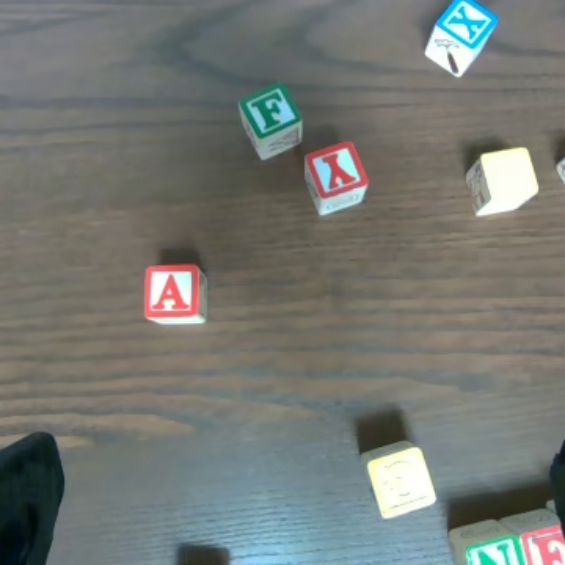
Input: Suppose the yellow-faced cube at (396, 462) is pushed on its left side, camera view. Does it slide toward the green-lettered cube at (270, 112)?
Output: No
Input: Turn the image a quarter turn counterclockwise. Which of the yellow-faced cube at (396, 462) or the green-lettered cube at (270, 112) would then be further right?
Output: The yellow-faced cube
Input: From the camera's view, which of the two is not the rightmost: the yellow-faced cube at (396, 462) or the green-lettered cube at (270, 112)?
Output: The green-lettered cube
